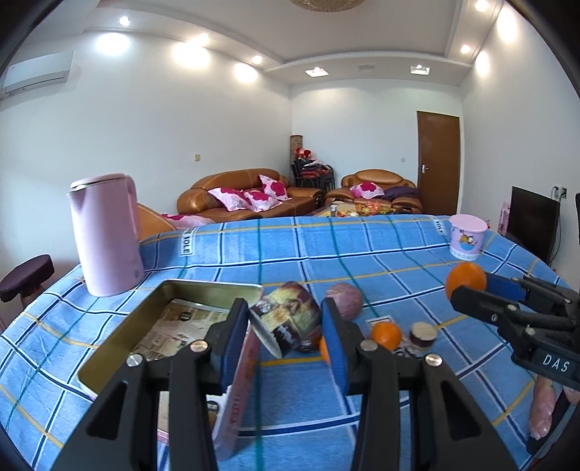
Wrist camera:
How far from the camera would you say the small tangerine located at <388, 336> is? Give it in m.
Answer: approximately 0.201 m
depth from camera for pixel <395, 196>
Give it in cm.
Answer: approximately 312.5 cm
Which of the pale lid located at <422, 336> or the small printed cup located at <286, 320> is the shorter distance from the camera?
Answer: the small printed cup
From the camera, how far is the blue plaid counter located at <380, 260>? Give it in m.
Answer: approximately 0.420 m
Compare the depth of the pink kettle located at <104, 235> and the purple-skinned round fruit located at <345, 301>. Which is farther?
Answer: the pink kettle
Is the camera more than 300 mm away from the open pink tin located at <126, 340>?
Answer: no
